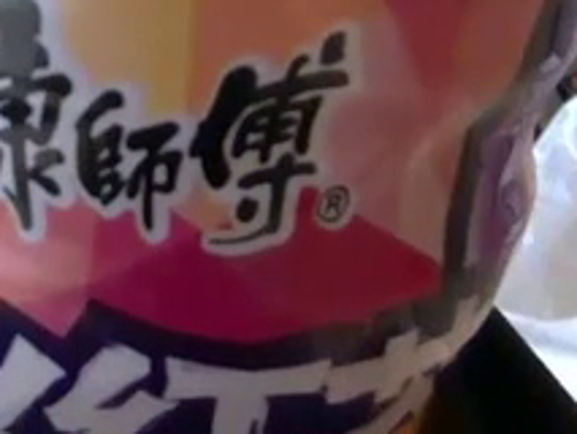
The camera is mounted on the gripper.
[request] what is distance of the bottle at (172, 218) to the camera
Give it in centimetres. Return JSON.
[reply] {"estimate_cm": 6.1}
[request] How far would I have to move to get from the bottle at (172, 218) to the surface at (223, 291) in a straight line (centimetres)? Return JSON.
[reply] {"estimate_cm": 0.7}
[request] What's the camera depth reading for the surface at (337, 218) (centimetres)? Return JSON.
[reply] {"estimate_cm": 6.5}
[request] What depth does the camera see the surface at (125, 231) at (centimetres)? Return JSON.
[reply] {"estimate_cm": 6.1}
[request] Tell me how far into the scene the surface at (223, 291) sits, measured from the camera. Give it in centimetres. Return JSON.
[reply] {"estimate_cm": 6.4}
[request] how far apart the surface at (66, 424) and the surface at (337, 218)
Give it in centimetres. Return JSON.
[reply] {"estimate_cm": 2.6}
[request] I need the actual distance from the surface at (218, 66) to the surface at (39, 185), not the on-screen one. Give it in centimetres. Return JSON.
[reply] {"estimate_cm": 1.5}
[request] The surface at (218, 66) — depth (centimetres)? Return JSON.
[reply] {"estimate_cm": 5.8}
